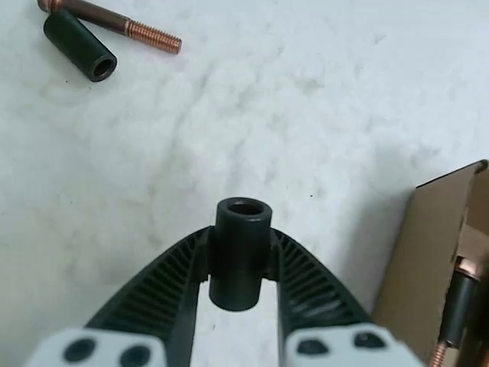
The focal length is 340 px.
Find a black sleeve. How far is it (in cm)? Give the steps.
Position in the image: (241, 252)
Edge pixels: (237, 311), (241, 197)
Apparent span = √((241 - 237)² + (311 - 197)²) = 114 px
Actual span ≈ 4.1 cm
Distance from the camera = focal length · actual span / apparent span = 340 · 4.1 / 114 = 12.2 cm
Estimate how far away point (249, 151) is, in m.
0.19
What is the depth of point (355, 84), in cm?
21.9
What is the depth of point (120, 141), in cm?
17.7
